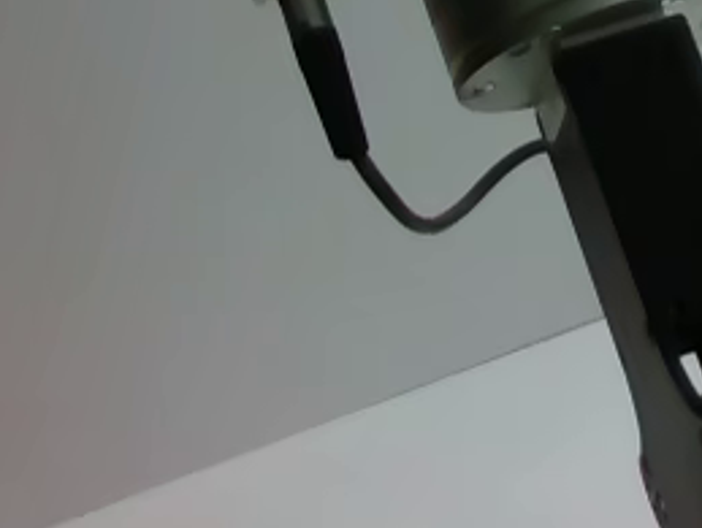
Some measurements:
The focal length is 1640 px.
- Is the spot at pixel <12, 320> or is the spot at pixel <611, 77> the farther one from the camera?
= spot at pixel <12, 320>
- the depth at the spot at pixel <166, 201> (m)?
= 0.731
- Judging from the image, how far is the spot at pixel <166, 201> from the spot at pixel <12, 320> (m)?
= 0.083
